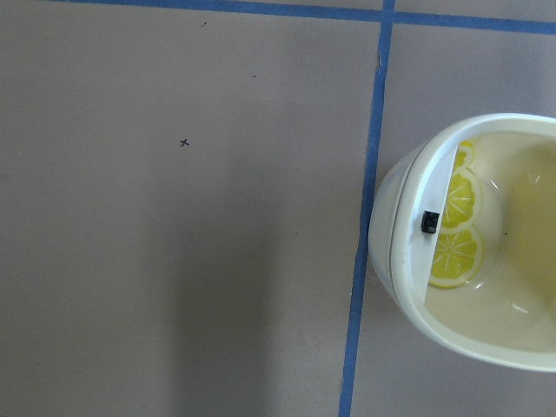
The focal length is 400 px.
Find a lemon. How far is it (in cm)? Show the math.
Pixel: (458, 254)
Edge pixels: (452, 285), (463, 230)
Span in pixels = sqrt((463 - 452)**2 + (285 - 230)**2) = 56 px
Real span ~ 4.9 cm
Depth = focal length * real span / span in pixels = 400 * 4.9 / 56 = 35.0 cm
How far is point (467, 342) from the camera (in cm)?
22.6
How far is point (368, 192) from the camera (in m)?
0.354
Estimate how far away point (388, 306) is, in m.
0.354
